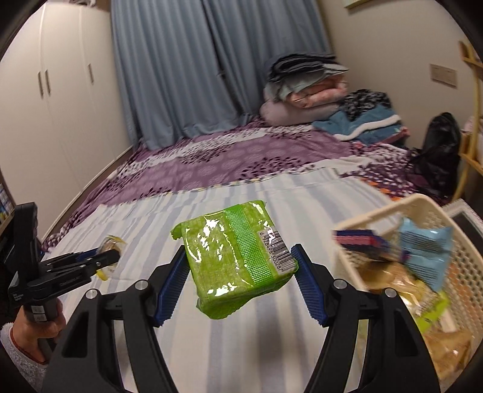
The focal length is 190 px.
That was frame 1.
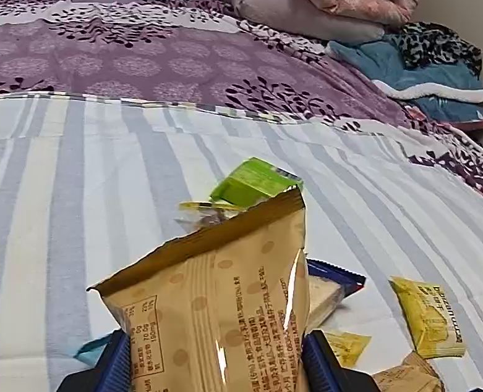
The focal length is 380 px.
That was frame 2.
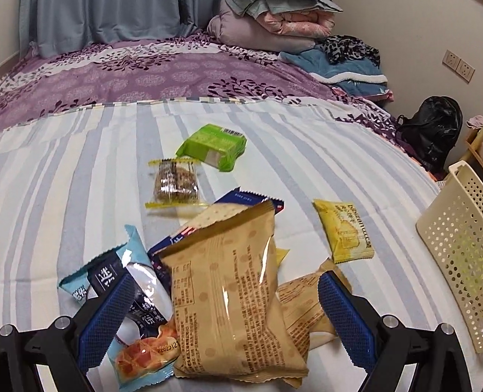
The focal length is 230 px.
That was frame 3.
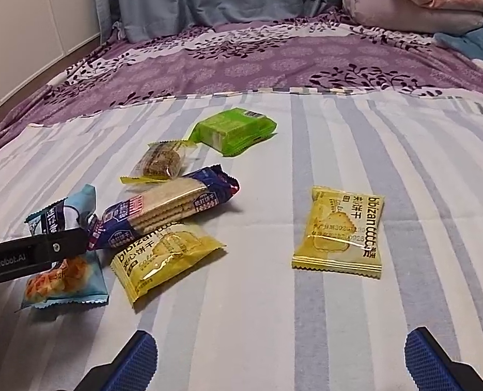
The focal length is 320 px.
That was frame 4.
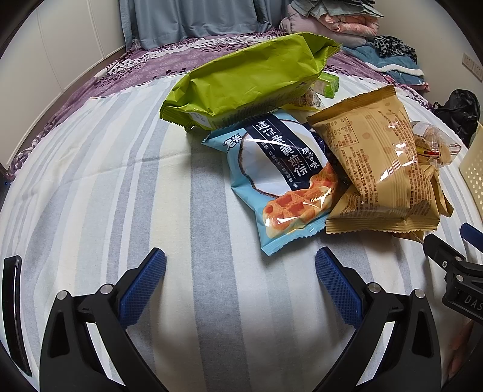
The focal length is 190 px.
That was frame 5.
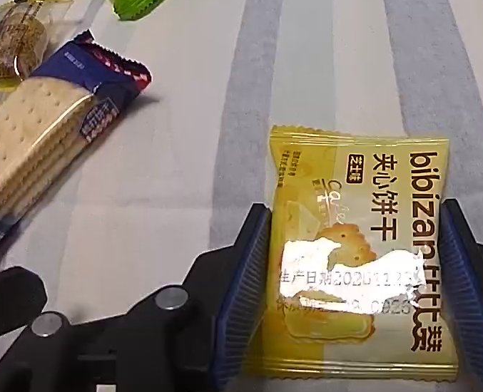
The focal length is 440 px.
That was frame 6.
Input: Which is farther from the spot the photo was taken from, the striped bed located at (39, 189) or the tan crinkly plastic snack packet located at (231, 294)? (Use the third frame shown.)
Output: The striped bed
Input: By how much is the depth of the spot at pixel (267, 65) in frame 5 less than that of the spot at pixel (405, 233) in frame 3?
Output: 15.0 cm
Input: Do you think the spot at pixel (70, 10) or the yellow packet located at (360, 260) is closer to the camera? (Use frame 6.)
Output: The yellow packet located at (360, 260)
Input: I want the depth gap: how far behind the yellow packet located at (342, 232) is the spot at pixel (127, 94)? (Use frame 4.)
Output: Approximately 60.1 cm
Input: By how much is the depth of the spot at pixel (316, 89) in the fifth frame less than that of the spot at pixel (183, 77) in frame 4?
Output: 58.1 cm
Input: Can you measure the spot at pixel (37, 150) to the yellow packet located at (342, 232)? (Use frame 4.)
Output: Approximately 54.6 cm
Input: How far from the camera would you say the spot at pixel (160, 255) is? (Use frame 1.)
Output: Approximately 36.1 cm
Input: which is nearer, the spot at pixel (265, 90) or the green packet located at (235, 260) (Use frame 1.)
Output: The green packet located at (235, 260)
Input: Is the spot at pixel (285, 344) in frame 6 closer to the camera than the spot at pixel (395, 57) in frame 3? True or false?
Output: True
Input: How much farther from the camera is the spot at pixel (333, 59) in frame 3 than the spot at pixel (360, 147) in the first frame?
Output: 19.7 cm
